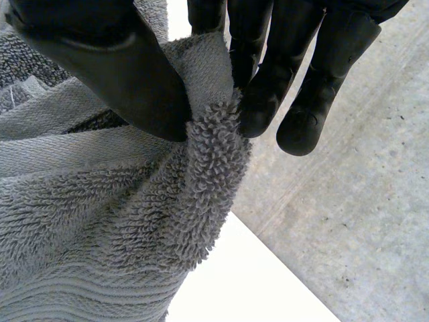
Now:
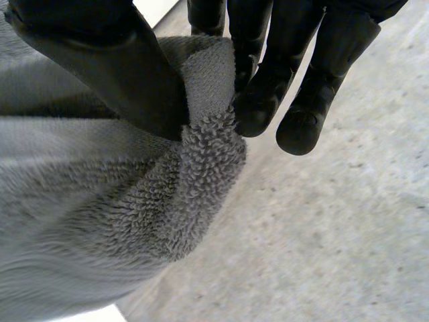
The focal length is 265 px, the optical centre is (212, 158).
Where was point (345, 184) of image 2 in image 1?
out of view
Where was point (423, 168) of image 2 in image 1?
out of view
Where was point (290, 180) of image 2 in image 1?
[423, 106]
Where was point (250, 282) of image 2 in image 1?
[378, 205]
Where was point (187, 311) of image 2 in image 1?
[315, 230]
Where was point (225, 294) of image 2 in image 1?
[353, 216]
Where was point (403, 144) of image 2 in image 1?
out of view
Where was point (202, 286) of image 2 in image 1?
[328, 209]
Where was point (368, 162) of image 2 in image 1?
out of view
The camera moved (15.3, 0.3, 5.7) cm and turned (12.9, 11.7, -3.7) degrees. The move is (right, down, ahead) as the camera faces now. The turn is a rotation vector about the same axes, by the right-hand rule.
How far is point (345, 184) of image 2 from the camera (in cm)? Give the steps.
Match in image 1: out of view, so can't triangulate
Depth by eye ≈ 54.1 cm
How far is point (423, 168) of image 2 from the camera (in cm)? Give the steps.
Match in image 1: out of view, so can't triangulate
Depth by eye ≈ 50.9 cm
